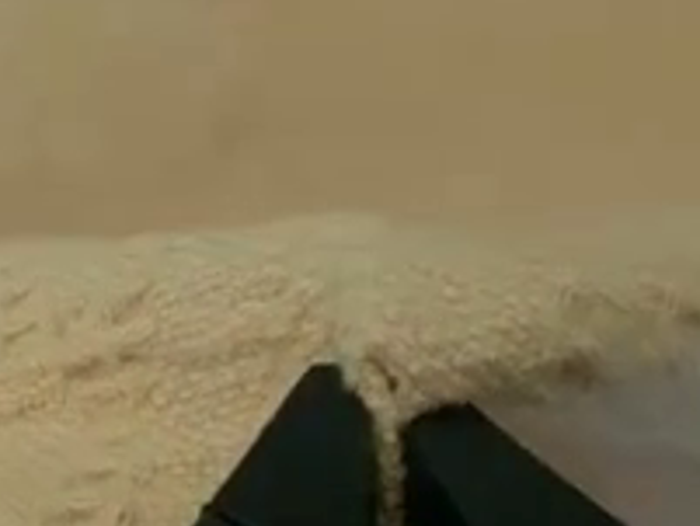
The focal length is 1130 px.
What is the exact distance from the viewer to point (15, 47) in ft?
1.063

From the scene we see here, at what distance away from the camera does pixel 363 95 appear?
276mm

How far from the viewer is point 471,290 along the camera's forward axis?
0.340 feet

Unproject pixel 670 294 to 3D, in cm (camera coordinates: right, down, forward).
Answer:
(3.0, 0.3, 10.8)

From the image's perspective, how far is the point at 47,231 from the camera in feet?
0.985

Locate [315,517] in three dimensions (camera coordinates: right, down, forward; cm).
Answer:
(-0.2, 1.7, 7.5)

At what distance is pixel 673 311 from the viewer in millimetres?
108

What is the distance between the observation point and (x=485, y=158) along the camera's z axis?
26.0 cm

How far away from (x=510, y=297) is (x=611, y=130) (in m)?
0.157

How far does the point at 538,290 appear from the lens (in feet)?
0.344

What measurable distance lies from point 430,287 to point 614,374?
0.064ft

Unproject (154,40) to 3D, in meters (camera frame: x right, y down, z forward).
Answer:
(-0.054, -0.061, 0.305)

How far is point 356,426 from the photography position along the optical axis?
0.298 ft

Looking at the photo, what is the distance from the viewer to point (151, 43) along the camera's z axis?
306 mm
